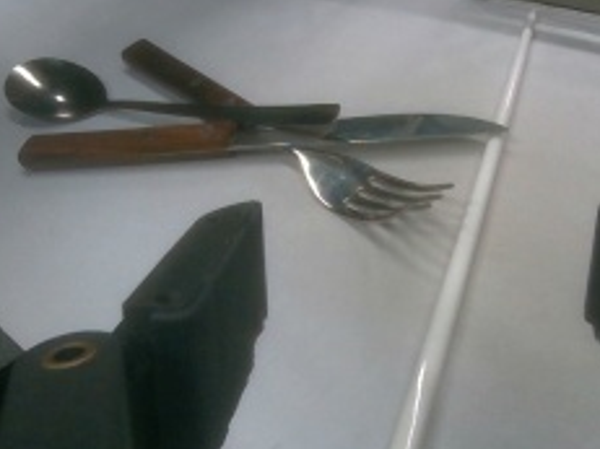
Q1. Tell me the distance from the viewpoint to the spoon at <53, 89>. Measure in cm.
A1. The camera is 28.0 cm from the spoon at <53, 89>.

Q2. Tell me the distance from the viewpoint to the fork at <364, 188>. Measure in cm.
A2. The camera is 20.4 cm from the fork at <364, 188>.

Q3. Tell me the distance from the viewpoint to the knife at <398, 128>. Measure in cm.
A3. The camera is 21.1 cm from the knife at <398, 128>.

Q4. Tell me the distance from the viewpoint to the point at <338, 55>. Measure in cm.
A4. The camera is 26.4 cm from the point at <338, 55>.

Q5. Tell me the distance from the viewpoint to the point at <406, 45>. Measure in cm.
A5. The camera is 25.6 cm from the point at <406, 45>.

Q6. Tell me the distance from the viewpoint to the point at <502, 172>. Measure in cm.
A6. The camera is 19.4 cm from the point at <502, 172>.

